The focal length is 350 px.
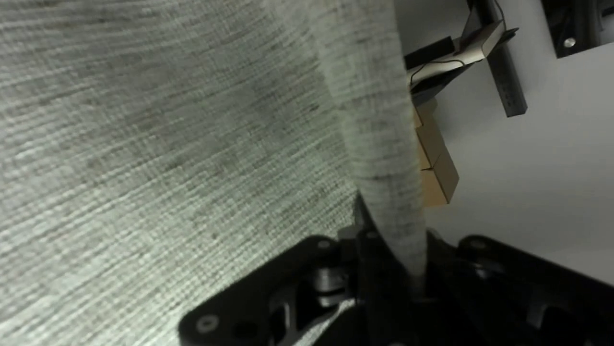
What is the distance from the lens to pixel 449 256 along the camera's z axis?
10.7 cm

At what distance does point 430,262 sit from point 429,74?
842 millimetres

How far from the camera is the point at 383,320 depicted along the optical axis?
0.256 ft

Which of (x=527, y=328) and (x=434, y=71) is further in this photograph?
(x=434, y=71)

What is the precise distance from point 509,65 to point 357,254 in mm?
1124

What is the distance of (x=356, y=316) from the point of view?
90 millimetres

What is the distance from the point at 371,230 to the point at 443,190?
105.6cm

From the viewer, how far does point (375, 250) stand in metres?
0.12

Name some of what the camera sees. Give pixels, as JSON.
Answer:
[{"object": "curtain", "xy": [158, 119]}]

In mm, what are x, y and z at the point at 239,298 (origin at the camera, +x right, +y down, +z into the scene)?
(-19, 33, 95)

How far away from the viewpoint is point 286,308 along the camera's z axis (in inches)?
4.05

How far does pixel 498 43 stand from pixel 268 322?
1038mm

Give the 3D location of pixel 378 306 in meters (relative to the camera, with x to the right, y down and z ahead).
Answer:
(0.017, 0.032, 0.085)

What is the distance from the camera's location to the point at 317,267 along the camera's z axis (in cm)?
11.2

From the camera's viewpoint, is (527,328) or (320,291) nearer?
(527,328)

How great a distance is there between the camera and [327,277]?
120 millimetres

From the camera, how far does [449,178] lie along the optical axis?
3.814 feet

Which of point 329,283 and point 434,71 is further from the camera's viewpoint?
point 434,71
